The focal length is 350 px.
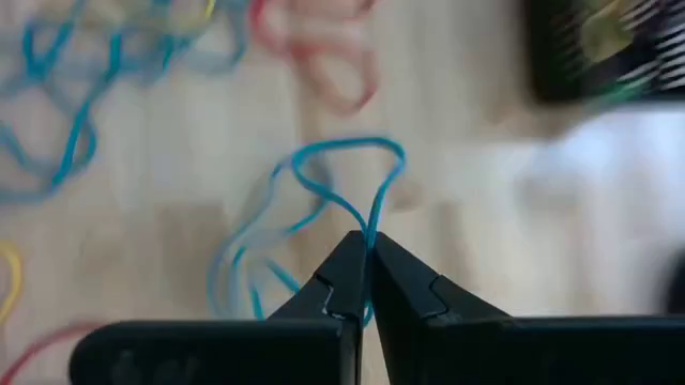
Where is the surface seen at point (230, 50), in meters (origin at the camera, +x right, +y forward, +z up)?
(-0.054, 0.169, 0.067)

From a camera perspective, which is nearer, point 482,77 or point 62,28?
point 62,28

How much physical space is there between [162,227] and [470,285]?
167mm

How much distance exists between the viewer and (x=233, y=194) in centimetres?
16.6

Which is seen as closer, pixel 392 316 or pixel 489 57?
pixel 392 316

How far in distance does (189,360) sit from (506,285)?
0.703ft

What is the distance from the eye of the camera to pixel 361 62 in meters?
0.190

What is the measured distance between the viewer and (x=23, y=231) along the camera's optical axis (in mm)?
140

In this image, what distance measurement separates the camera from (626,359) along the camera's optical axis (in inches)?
1.42

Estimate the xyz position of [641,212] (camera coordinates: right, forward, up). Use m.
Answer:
(0.218, 0.250, -0.016)

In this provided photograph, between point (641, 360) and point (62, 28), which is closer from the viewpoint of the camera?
point (641, 360)

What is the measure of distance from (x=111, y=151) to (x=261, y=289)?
91 mm

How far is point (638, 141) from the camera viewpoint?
0.831 ft

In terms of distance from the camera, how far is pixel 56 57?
0.481ft

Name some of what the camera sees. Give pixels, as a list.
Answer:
- blue rubber band (348, 176)

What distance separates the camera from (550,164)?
22.7cm

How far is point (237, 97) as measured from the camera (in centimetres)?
16.9
